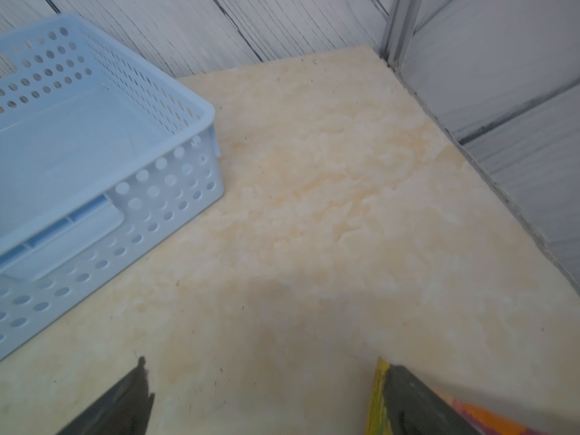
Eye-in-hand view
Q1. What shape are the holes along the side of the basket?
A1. The holes are round.

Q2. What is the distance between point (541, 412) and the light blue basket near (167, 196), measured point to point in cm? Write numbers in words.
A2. Twenty-six centimetres.

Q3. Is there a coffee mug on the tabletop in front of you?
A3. No, there is no coffee mug in view.

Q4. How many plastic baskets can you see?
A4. You can see one plastic basket.

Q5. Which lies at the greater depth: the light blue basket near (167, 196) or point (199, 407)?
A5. The light blue basket near (167, 196).

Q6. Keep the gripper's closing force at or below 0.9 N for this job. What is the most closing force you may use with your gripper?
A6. You may use at most 0.9 N of closing force.

